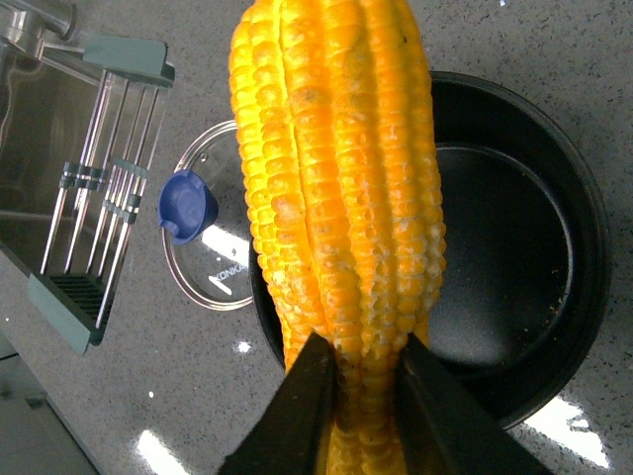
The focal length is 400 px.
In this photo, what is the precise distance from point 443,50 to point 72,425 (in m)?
0.576

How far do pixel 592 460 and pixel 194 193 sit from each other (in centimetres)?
29.7

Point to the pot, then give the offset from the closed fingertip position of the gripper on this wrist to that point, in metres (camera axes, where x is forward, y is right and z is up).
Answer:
(514,276), offset (0.120, 0.103, 0.003)

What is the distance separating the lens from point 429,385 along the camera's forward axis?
2.94 inches

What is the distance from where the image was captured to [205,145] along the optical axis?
0.370 m

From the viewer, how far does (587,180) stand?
14.1 centimetres

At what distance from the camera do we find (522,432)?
216 millimetres

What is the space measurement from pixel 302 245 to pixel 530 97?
0.676ft

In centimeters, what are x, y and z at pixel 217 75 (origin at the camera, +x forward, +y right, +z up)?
(37.9, -9.7, 16.1)

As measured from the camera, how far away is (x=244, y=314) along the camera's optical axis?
0.336 m

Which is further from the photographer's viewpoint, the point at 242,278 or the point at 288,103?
the point at 242,278

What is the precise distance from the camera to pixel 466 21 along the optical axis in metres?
0.250

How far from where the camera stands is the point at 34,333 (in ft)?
1.865

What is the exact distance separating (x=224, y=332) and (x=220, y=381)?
43mm

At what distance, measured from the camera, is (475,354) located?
229 mm

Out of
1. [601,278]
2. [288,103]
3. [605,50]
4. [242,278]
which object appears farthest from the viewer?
[242,278]

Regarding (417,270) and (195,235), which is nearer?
(417,270)

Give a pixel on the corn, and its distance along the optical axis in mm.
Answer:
[341,198], 85 mm

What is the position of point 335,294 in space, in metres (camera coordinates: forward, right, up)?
(0.085, 0.004, -0.011)
